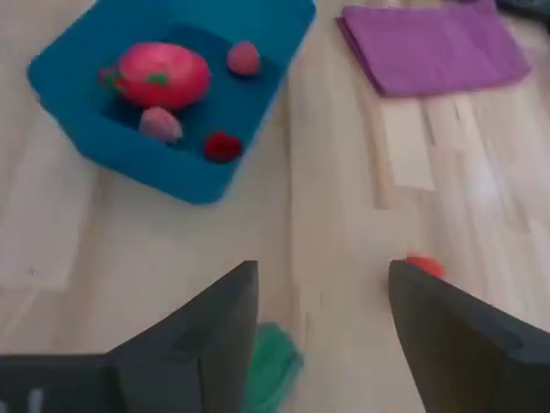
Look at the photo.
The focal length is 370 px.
Prompt: If the wrist rolled 180 degrees so the camera is upside down, would the red egg-shaped toy fruit at x=160, y=76 show up to the left or right of the green toy?
Response: right

Prompt: If a push sent the green toy sliding away from the red egg-shaped toy fruit at x=160, y=76, which direction would it head from the camera's viewpoint, left or right?
Response: right

Prompt: Moving your eyes downward from the top of the picture, which do you hit first: the small red fruit at x=224, y=147 or the green toy?
Response: the small red fruit

Prompt: If the items were numbered upward starting from the bottom of the picture, which of the green toy or the small red fruit at x=224, y=147 gets the larger number?
Response: the small red fruit

